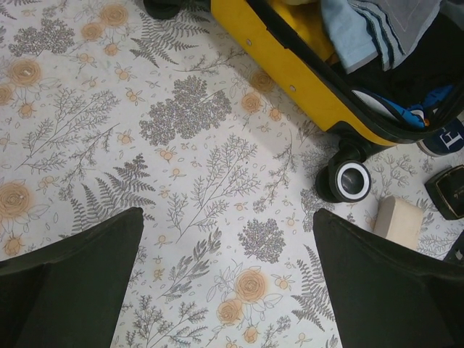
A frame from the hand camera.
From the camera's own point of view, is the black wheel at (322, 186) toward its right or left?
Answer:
Right.
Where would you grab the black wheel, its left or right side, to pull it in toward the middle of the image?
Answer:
Left.
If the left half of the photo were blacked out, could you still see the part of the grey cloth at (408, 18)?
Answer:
Yes.
